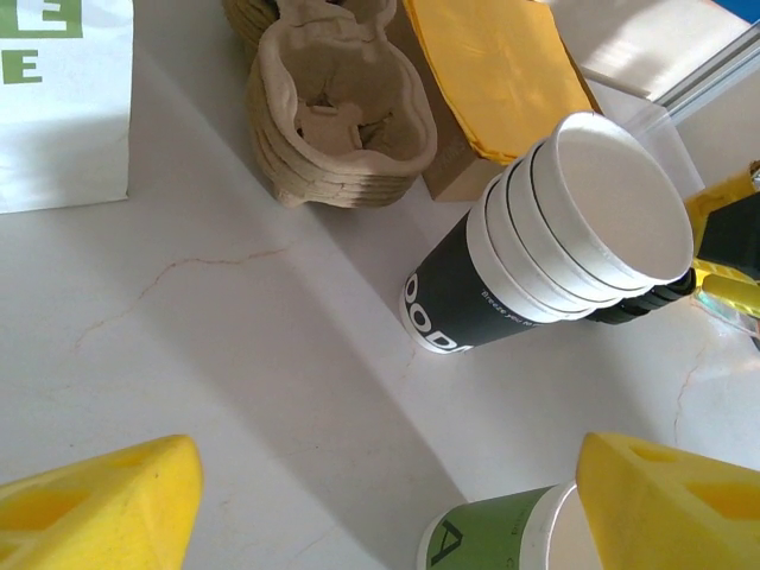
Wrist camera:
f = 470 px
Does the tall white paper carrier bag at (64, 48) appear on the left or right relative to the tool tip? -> left
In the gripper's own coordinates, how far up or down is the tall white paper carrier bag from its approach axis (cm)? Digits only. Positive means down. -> -7.6
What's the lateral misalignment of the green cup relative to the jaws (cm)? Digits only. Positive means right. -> 5.9
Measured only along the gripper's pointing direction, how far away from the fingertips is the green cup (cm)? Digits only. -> 5.5
